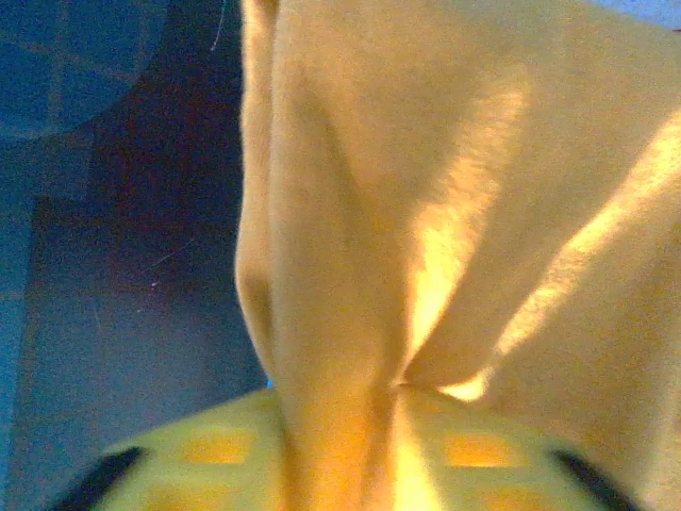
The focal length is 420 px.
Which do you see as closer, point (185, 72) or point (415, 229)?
point (415, 229)

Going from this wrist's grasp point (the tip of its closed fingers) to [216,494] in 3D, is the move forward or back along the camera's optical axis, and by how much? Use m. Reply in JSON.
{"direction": "back", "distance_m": 0.037}

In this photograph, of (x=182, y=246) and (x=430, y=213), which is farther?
(x=182, y=246)

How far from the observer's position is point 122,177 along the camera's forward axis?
22.1 cm

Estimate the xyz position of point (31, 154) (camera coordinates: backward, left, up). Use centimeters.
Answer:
(-18.8, 14.2, 4.6)

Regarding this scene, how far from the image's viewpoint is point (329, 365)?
3.35 inches

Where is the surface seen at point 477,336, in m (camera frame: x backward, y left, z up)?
(-0.104, -0.035, -0.021)

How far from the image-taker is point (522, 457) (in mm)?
61

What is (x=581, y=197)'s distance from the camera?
10.6 cm

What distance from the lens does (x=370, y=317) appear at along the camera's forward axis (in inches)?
3.63

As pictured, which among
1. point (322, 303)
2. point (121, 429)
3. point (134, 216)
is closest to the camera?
point (322, 303)

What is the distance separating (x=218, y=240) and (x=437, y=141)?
20.9 centimetres

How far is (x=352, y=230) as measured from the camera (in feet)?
0.307

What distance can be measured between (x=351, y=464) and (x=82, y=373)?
203 mm

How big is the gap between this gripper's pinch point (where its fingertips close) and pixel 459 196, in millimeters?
55

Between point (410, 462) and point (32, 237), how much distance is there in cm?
20.7

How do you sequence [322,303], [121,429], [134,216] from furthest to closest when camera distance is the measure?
[121,429]
[134,216]
[322,303]

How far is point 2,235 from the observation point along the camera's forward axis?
18.6cm

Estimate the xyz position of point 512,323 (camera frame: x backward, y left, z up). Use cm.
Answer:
(-10.8, -4.5, -1.8)

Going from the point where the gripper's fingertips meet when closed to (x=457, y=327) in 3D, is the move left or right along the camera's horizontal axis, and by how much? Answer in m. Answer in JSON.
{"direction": "right", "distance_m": 0.027}

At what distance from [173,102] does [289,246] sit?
0.617 feet

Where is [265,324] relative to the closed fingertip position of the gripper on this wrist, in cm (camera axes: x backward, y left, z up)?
(0.0, 1.8, 1.9)

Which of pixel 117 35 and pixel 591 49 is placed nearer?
pixel 591 49

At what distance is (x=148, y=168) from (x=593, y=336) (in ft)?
0.733

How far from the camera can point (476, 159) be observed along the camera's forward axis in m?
0.097

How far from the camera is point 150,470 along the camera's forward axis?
5.8 centimetres

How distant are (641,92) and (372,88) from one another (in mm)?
69
